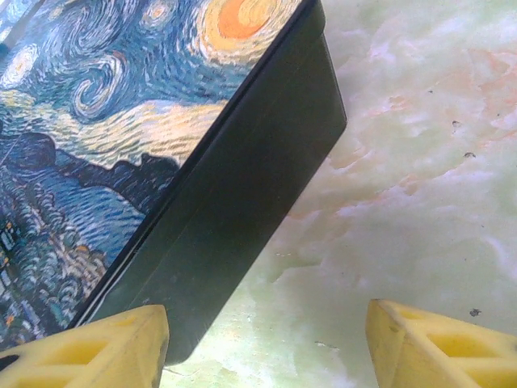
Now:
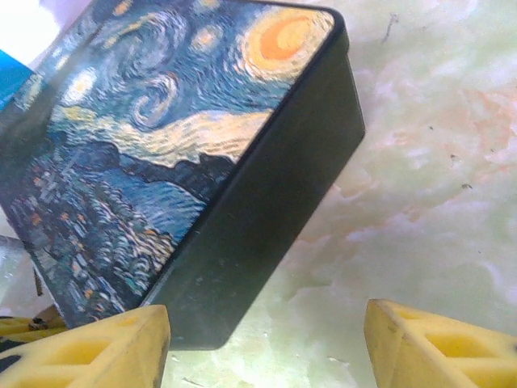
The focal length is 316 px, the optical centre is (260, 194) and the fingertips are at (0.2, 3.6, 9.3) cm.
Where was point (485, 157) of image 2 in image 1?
[490, 122]
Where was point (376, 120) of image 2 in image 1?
[371, 84]
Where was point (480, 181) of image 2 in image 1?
[484, 149]
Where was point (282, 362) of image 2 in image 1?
[267, 348]
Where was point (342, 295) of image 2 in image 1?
[332, 275]
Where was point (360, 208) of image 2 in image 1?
[352, 181]
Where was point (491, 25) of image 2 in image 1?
out of view
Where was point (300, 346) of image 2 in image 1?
[287, 330]
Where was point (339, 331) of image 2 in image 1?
[329, 314]
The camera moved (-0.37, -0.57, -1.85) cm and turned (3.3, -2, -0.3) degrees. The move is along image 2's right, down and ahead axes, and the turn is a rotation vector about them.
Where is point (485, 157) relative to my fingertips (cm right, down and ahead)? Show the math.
Match in image 1: (490, 122)
Lens distortion: small
With the camera's turn undone = (490, 122) rotated by (-3.3, 2, 0.3) degrees = (505, 141)
Parallax in x = 505 − 485 = 20 px
Pixels from centre = 505 − 260 = 245 px
Depth = (focal length × move right − pixels from centre × move ahead) ÷ parallax = (316 × (-0.37) − 245 × (-1.85)) ÷ 20 = (-116.92 − (-453.25)) ÷ 20 = 336.33 ÷ 20 = 16.8 cm
Right of the camera = (x − centre x) × depth ÷ focal length = (485 − 260) × 16.8 ÷ 316 = 12.0 cm
Down from the camera = (y − centre y) × depth ÷ focal length = (157 − 194) × 16.8 ÷ 316 = -2.0 cm
From the fingertips = (right, down, depth) − fingertips = (12.0, -2.0, 16.8) − (0.2, 3.6, 9.3) = (11.8, -5.6, 7.5) cm
Is that point where the fingertips would close? no
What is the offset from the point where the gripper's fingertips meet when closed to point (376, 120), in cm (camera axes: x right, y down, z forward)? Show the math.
Match in image 1: (371, 84)
Lens distortion: small
With the camera's turn undone = (371, 84) rotated by (-3.3, 2, 0.3) degrees = (382, 103)
Parallax in y = 103 − 120 = -17 px
Pixels from centre = 103 − 194 = -91 px
Depth = (focal length × move down − pixels from centre × move ahead) ÷ parallax = (316 × (-0.57) − (-91) × (-1.85)) ÷ (-17) = (-180.12 − 168.35) ÷ (-17) = -348.47 ÷ (-17) = 20.5 cm
Right of the camera = (x − centre x) × depth ÷ focal length = (376 − 260) × 20.5 ÷ 316 = 7.5 cm
Down from the camera = (y − centre y) × depth ÷ focal length = (120 − 194) × 20.5 ÷ 316 = -4.8 cm
From the fingertips = (right, down, depth) − fingertips = (7.5, -4.8, 20.5) − (0.2, 3.6, 9.3) = (7.3, -8.4, 11.2) cm
Is that point where the fingertips would close? no
